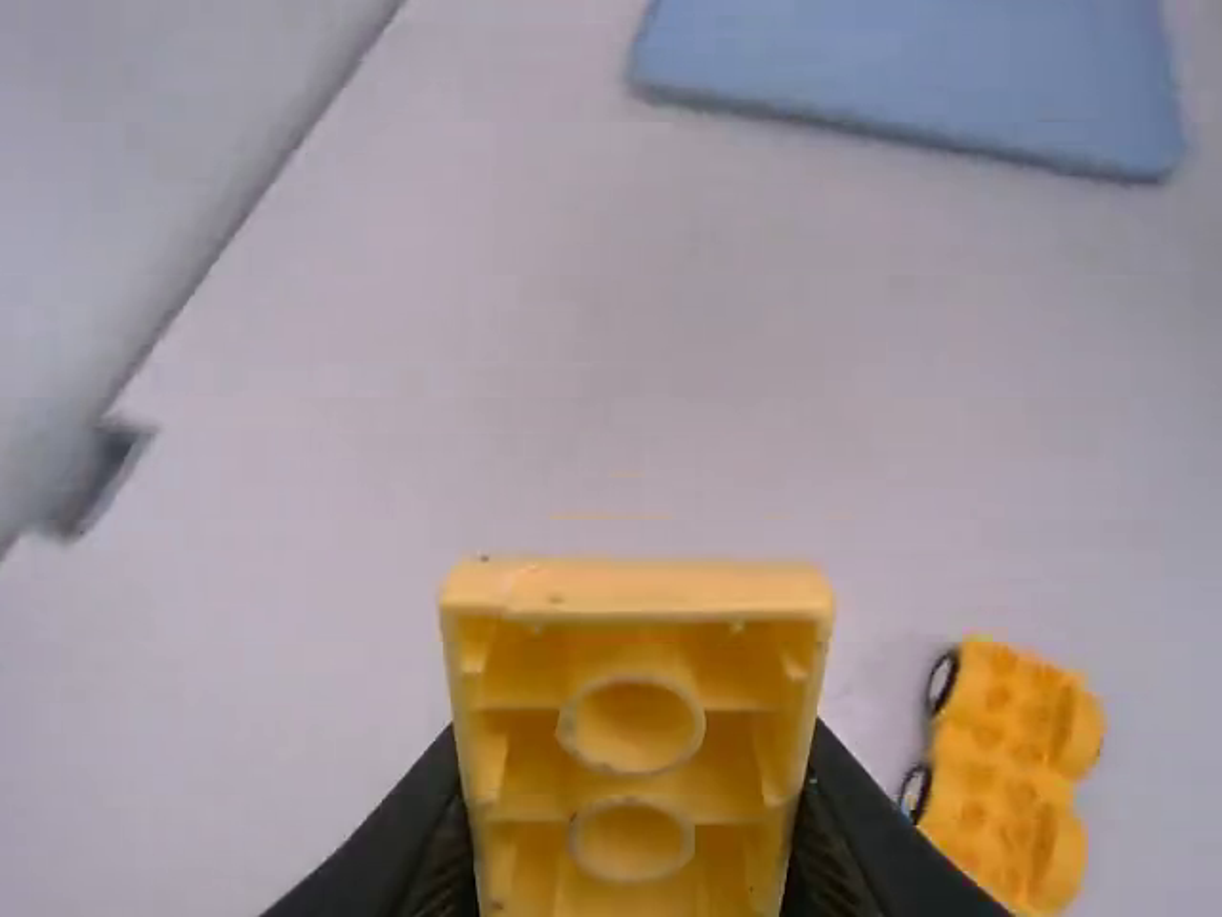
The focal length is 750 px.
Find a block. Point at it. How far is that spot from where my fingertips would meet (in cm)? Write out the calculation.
Where the fingertips would meet: at (631, 736), depth ≈ 9.5 cm
Block: at (634, 698), depth ≈ 6.9 cm
Ahead = object depth − fingertip depth = 6.9 − 9.5 = -2.6 cm
Right of the fingertips ≈ 0.0 cm
Down from the fingertips ≈ -1.3 cm
Straight-line distance = √(ahead² + right² + down²) = √((-2.6)² + 0.0² + (-1.3)²) = 2.9 cm
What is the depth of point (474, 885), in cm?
7.7
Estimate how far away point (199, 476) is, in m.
0.366
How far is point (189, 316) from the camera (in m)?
0.418
